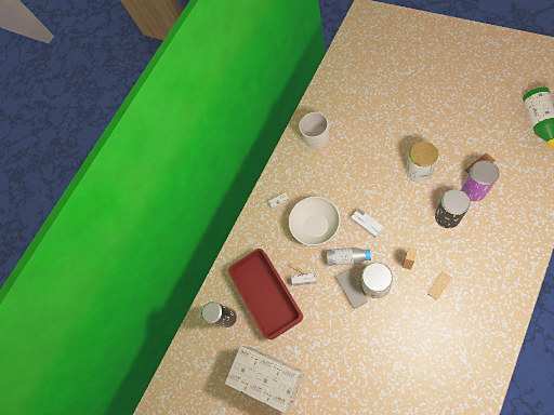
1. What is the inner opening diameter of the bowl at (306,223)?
around 13.6 cm
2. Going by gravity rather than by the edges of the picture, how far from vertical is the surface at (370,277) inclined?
around 90 deg
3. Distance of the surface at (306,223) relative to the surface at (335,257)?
around 14.7 cm
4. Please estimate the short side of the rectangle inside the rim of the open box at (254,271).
around 10.4 cm
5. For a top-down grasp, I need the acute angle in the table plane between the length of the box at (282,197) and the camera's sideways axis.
around 24 deg
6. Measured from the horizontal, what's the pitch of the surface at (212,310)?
around 1 deg
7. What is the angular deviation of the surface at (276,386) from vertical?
around 90 deg
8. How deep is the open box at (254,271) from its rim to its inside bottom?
around 3.4 cm
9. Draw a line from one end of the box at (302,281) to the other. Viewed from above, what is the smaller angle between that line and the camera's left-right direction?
around 5 deg
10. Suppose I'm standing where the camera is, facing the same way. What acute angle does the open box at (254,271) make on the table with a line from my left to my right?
around 59 deg
